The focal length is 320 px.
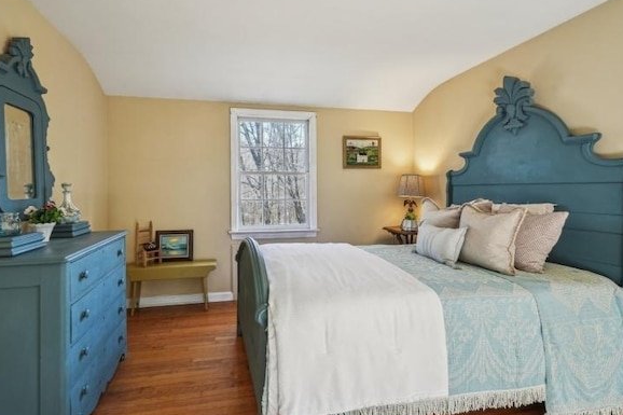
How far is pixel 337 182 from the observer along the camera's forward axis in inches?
154

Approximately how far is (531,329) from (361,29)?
86.9 inches

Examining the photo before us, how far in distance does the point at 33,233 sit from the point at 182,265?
174 centimetres

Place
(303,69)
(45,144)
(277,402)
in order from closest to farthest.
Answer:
(277,402), (45,144), (303,69)

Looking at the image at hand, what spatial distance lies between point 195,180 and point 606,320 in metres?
3.45

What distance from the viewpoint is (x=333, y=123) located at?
12.7 ft

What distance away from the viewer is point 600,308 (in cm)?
178

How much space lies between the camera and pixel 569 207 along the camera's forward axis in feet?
7.36

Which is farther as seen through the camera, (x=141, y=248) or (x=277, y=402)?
(x=141, y=248)

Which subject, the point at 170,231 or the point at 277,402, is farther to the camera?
the point at 170,231

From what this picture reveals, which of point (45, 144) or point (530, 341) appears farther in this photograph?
point (45, 144)

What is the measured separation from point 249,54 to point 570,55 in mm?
2375

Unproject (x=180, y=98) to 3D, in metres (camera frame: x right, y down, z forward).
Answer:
(-1.43, -1.19, 3.41)

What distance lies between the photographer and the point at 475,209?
2383mm

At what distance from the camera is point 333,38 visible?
252cm

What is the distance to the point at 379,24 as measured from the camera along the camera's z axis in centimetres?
233

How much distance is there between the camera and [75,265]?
59.0 inches

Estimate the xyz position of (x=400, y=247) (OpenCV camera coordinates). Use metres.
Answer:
(0.77, 0.35, 2.83)

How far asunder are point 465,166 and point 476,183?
0.21 meters

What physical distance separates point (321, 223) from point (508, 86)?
2246mm

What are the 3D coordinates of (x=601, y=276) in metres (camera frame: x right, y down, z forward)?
(1.73, 0.41, 1.99)

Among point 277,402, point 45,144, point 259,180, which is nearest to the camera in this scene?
point 277,402

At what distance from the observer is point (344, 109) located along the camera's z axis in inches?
153
